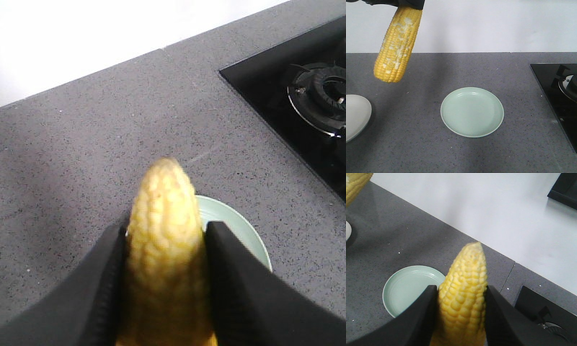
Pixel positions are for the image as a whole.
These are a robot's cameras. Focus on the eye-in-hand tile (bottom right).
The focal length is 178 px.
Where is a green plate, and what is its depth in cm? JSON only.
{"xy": [405, 288], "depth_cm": 54.9}
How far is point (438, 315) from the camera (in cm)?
11.3
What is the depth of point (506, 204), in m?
0.650
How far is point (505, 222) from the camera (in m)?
0.689
